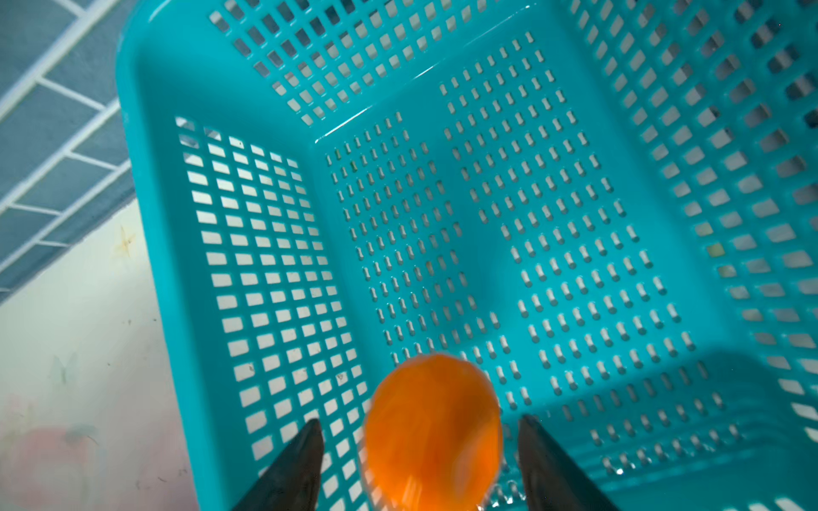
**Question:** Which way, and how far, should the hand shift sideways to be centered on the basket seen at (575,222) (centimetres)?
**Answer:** 9.8 centimetres right

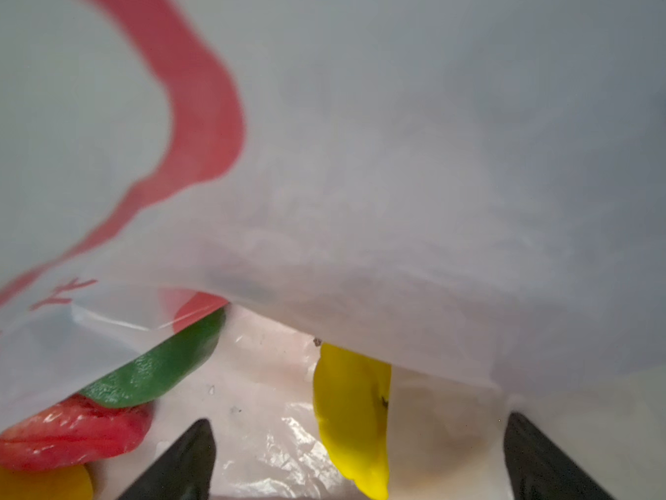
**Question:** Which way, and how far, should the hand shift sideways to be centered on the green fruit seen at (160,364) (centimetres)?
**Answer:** 8.2 centimetres left

